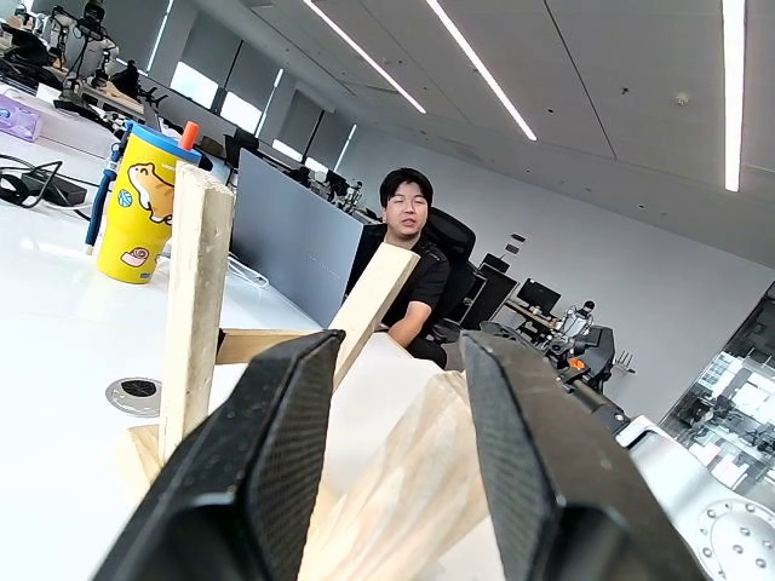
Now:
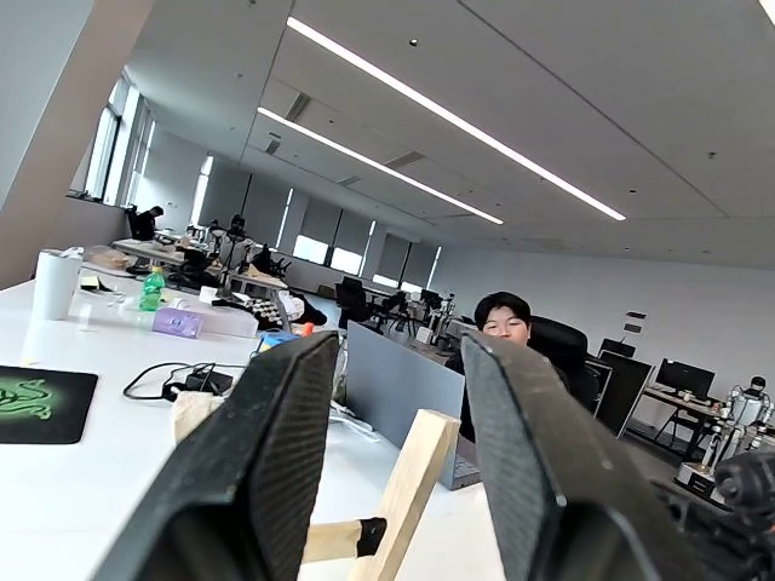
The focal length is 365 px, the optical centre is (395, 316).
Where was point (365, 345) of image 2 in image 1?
[258, 182]
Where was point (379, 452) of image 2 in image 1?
[264, 296]
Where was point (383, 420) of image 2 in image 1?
[272, 269]
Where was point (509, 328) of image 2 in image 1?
[414, 205]
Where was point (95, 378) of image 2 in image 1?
out of view
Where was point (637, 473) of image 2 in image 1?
on the gripper
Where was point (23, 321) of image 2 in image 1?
out of view
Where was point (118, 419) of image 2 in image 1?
out of view
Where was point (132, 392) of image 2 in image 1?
out of view
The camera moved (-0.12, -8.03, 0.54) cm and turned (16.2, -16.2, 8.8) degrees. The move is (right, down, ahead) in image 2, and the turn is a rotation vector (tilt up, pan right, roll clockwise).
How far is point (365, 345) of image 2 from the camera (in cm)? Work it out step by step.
Match in image 1: (258, 182)
Lens distortion: small
Corrected for the turn = (258, 182) rotated by (-16.2, 16.2, -8.8) degrees = (362, 308)
Shift in y = 308 - 345 = -37 px
Pixels from centre = 308 - 316 = -8 px
Depth = (focal length · move down - pixels from centre · move ahead) / shift = (365 · (-8.03) - (-8) · 0.54) / (-37) = (-2930.95 - (-4.32)) / (-37) = -2926.63 / (-37) = 79.1 cm
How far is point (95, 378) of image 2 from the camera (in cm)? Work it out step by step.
Match in image 1: out of view, so can't triangulate
Depth by eye ≈ 69.7 cm
